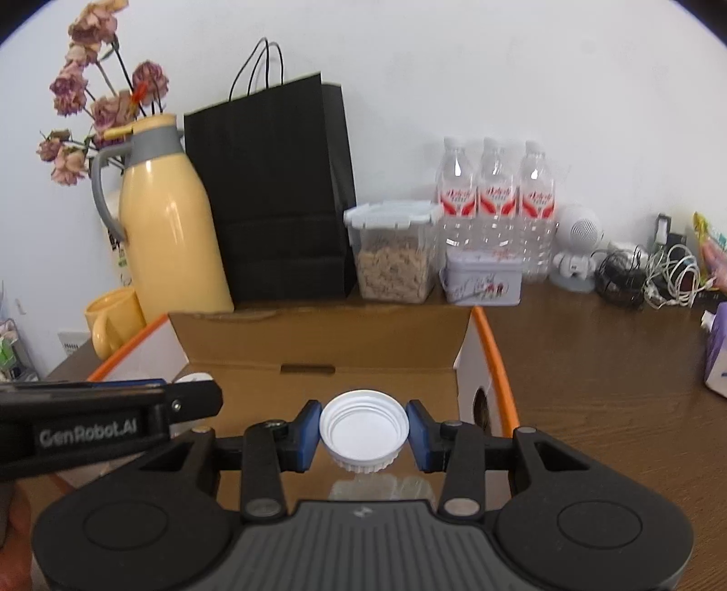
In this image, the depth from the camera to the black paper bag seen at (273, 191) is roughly 0.445 m.
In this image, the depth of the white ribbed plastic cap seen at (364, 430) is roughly 0.128 m.
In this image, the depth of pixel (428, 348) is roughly 0.310 m.
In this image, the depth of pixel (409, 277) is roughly 0.442 m.
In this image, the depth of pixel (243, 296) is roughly 0.537 m.
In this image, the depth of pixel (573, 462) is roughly 0.069 m.
